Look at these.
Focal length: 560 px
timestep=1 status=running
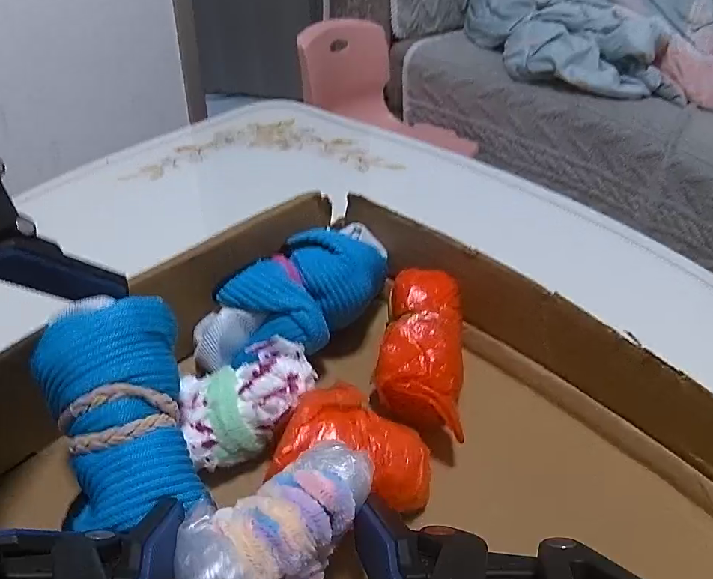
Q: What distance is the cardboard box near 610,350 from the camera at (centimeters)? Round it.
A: 21 cm
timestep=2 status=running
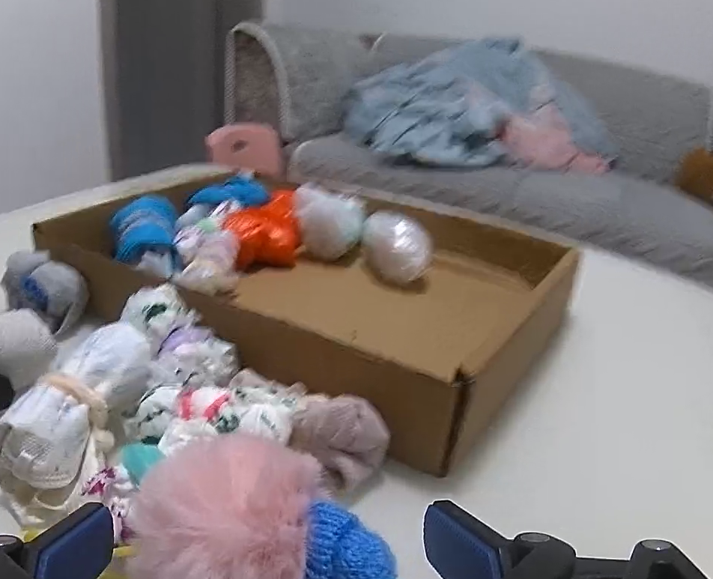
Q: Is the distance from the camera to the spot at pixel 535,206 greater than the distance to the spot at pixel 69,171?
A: no
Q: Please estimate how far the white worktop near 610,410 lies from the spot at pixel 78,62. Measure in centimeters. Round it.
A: 162 cm
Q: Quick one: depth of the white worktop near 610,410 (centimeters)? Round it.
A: 27 cm
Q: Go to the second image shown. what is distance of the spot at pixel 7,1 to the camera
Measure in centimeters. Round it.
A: 113 cm
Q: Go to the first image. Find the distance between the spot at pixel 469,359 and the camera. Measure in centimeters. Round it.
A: 25 cm
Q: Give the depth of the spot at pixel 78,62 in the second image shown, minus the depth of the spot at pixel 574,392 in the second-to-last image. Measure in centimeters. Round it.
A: 116 cm
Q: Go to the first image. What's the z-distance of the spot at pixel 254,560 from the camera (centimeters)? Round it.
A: 12 cm
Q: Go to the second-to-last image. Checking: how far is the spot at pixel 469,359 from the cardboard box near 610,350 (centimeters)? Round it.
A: 7 cm
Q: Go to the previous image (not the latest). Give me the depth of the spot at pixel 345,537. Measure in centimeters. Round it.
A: 18 cm
